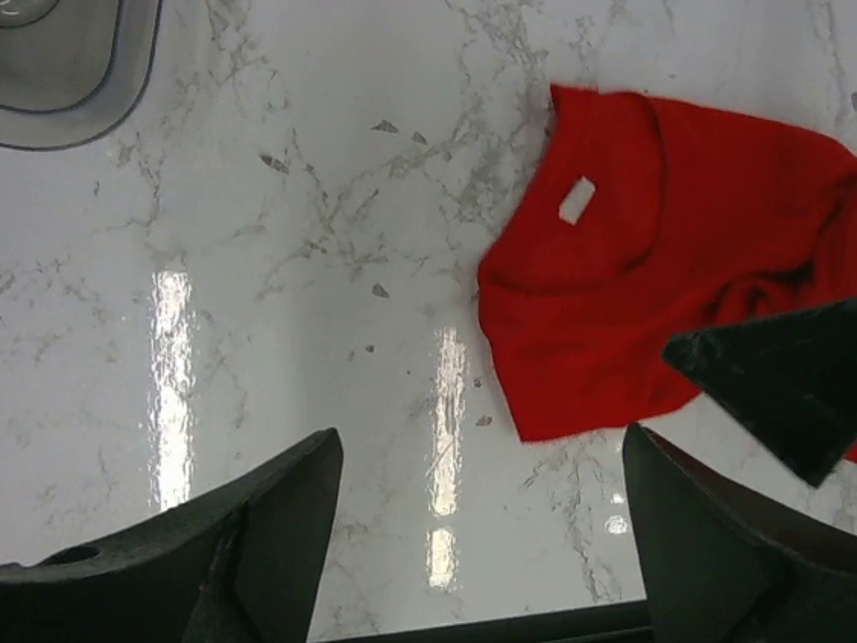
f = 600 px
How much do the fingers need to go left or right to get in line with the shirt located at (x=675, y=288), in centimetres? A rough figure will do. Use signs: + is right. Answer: 13
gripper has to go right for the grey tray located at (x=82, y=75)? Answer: no
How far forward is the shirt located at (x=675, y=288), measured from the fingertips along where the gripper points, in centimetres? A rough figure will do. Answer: 21
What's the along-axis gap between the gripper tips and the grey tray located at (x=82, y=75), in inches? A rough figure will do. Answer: 8
